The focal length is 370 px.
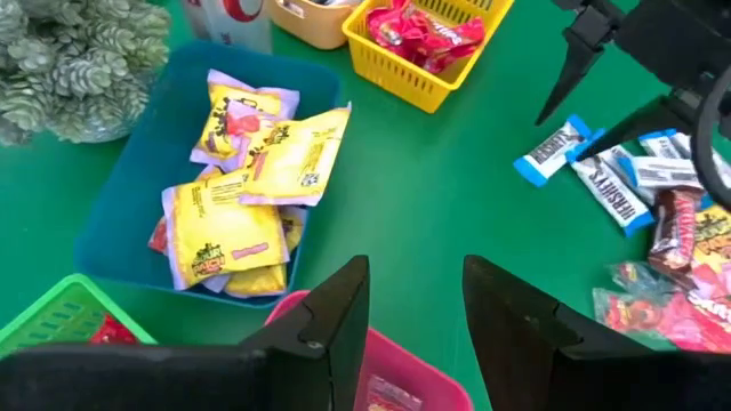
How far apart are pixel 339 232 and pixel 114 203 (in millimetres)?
155

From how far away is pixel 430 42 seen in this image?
1.104 feet

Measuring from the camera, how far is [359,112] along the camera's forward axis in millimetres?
351

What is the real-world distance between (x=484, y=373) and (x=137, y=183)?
246 millimetres

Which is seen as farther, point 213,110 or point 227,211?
point 213,110

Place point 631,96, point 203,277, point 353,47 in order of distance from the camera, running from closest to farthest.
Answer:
point 203,277 < point 353,47 < point 631,96

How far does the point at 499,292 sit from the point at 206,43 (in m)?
0.279

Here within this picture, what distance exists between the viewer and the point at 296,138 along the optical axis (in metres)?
0.270

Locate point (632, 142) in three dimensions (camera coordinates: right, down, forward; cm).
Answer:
(27.2, -6.9, 37.8)

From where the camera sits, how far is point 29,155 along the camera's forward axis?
29.4 cm

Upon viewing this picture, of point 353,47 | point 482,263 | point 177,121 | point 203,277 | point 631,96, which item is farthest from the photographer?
point 631,96

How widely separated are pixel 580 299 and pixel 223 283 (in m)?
0.284

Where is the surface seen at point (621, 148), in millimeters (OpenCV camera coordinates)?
(253, -60, 365)

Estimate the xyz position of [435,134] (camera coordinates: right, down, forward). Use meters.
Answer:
(0.064, -0.072, 0.353)

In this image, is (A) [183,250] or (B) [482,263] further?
(A) [183,250]

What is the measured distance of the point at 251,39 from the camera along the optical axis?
303 millimetres

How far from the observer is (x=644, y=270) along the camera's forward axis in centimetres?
30.3

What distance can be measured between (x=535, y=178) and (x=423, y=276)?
145 mm

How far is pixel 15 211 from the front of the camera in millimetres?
276

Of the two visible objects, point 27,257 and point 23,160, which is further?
point 23,160

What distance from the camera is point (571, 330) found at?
6.2cm

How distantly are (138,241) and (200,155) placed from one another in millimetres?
86

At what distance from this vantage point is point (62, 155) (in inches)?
11.70
